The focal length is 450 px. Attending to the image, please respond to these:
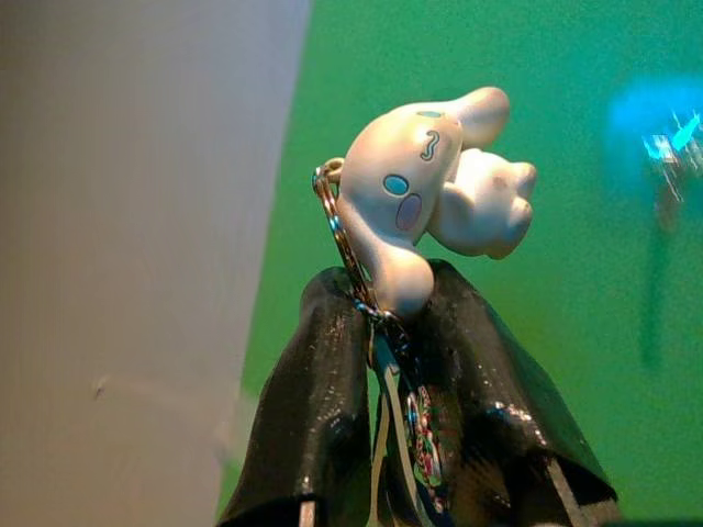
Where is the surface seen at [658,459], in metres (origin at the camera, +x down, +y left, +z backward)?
(0.059, -0.089, -0.129)

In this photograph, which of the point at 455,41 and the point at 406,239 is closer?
the point at 406,239

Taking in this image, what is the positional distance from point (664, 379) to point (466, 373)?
104mm

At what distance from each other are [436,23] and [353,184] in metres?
0.147

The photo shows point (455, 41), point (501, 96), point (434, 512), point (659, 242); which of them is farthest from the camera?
point (455, 41)

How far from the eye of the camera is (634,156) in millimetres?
143

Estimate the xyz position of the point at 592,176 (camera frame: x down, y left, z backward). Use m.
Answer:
(-0.028, -0.081, -0.149)

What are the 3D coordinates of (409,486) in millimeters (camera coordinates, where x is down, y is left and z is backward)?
(39, -10, -76)

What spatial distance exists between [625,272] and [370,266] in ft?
0.326

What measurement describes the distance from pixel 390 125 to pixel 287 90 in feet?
0.660

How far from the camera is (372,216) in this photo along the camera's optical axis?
84 millimetres

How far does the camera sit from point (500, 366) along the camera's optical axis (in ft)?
0.206

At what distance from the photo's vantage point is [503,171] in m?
0.091

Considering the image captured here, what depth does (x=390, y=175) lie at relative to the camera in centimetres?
8.3

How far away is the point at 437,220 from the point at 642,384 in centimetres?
9.5

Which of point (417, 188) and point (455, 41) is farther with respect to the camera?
point (455, 41)

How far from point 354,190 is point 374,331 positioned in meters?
0.027

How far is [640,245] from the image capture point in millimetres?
138

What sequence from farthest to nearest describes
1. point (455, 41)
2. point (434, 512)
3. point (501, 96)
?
point (455, 41) → point (501, 96) → point (434, 512)

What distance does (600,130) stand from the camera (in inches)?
5.93

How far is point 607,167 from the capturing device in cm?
14.7

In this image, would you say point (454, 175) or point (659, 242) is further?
point (659, 242)

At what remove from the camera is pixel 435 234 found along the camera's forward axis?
0.092 m
